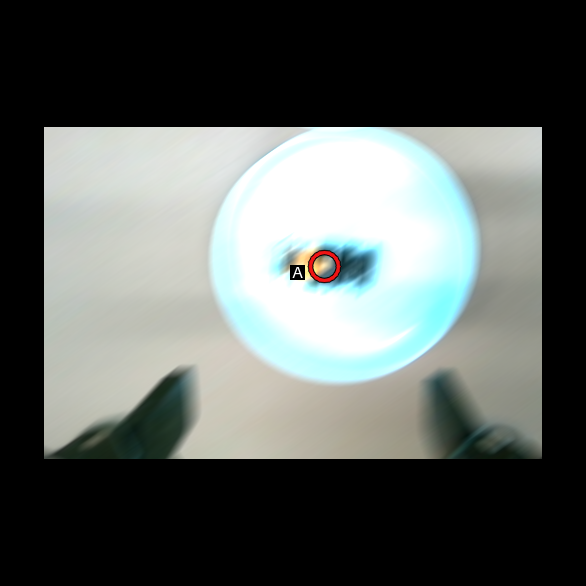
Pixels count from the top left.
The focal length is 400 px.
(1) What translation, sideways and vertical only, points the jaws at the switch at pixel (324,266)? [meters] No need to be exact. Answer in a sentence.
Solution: Adjust 0.00 m right and 0.04 m up.
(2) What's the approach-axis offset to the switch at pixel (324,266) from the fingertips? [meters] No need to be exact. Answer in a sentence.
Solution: I'd say 0.12 m.
